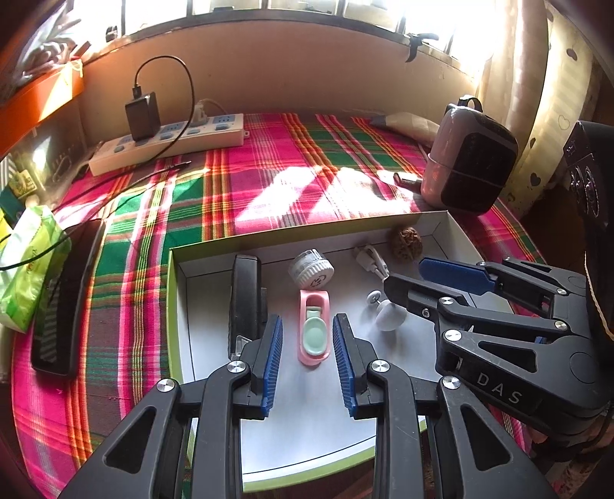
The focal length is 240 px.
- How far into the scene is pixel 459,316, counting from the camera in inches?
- about 3.3 in
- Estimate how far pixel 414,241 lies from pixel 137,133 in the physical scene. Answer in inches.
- about 14.8 in
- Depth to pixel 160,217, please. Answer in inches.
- about 7.8 in
